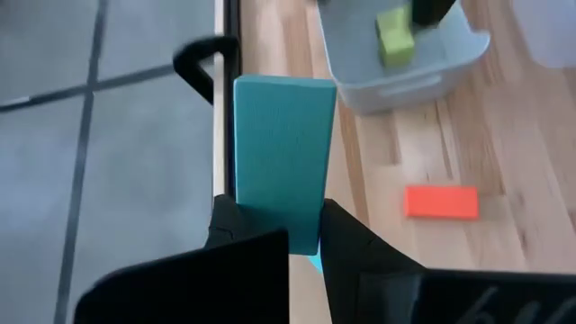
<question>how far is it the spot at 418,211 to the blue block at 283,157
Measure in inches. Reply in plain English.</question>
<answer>Straight-line distance, the spot at 418,211 to the blue block at 283,157: 8.8 inches.</answer>
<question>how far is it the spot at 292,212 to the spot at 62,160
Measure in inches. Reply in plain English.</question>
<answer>Straight-line distance, the spot at 292,212 to the spot at 62,160: 82.0 inches.</answer>
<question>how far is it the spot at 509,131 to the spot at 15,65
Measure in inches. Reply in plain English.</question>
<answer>Straight-line distance, the spot at 509,131 to the spot at 15,65: 113.7 inches.</answer>
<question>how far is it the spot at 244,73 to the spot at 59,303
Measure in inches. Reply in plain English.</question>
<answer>Straight-line distance, the spot at 244,73 to the spot at 59,303: 67.2 inches.</answer>
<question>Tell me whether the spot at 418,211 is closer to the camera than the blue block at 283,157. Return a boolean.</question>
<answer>false</answer>
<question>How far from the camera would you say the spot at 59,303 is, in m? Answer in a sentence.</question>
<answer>The z-distance from the camera to the spot at 59,303 is 1.438 metres.</answer>
